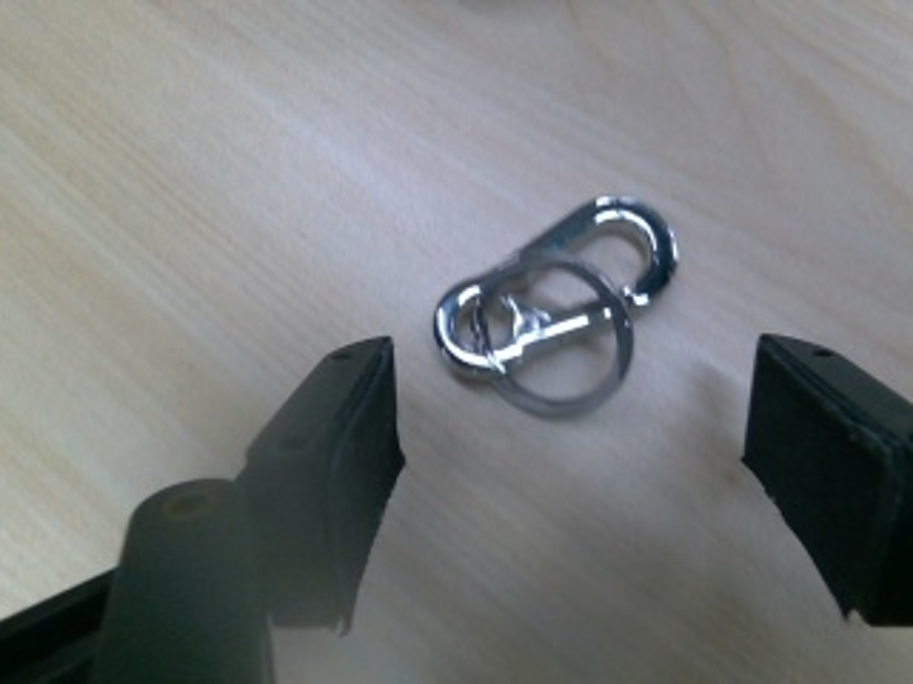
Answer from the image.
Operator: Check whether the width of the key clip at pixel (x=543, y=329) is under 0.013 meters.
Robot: no
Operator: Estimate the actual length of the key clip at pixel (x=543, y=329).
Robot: 0.046 meters
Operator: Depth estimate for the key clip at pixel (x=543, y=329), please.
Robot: 0.121 meters
